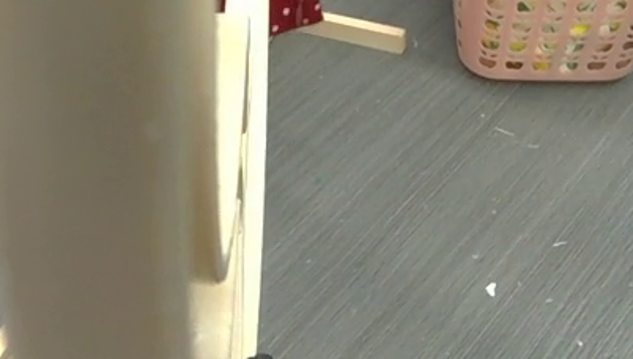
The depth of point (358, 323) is 0.441 metres.
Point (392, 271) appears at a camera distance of 0.456 metres.
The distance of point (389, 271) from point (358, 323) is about 0.040 metres.
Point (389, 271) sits 0.456 metres from the camera.
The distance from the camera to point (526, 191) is 0.477 metres.
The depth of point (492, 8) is 0.480 metres.
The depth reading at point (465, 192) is 0.477 metres.
